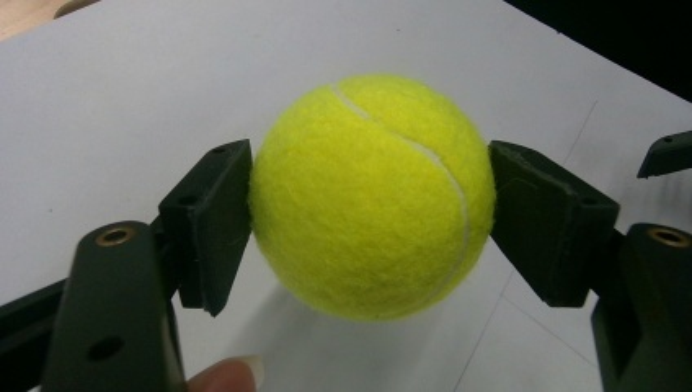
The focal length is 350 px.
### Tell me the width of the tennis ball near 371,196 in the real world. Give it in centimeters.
approx. 6.7 centimeters

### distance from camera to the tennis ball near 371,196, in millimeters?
approx. 81 millimeters

